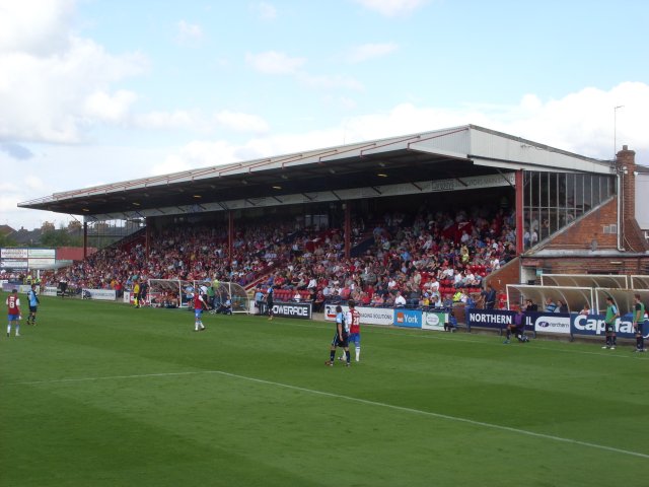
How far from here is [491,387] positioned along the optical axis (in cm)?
1858

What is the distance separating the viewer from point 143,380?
1894cm

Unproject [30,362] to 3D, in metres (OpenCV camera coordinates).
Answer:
(-8.47, 3.44, 22.23)

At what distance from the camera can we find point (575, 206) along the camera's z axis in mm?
42562

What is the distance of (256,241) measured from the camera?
61.7m

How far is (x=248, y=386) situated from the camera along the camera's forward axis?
18.3m

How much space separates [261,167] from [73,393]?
31117 mm

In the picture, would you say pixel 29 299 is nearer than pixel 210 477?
No

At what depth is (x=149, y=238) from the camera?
73312 millimetres

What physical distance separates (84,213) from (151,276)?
18.5 m

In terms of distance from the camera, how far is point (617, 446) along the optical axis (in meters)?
12.3

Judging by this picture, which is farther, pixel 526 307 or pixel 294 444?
pixel 526 307

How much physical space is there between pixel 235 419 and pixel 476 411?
477 centimetres

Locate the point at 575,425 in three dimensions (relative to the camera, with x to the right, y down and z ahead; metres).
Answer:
(4.56, 3.31, 14.00)

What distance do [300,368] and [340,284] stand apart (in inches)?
955

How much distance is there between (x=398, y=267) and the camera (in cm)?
4525

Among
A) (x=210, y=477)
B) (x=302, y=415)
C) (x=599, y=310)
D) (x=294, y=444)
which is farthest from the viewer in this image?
(x=599, y=310)

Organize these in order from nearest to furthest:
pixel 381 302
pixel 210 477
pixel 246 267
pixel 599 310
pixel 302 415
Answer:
1. pixel 210 477
2. pixel 302 415
3. pixel 599 310
4. pixel 381 302
5. pixel 246 267

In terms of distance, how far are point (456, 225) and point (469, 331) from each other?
1360 cm

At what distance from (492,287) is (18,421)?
26.8m

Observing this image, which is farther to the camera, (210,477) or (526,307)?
(526,307)

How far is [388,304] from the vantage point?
3906cm

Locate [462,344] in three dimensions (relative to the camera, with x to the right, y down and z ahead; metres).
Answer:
(5.23, 3.81, 29.12)
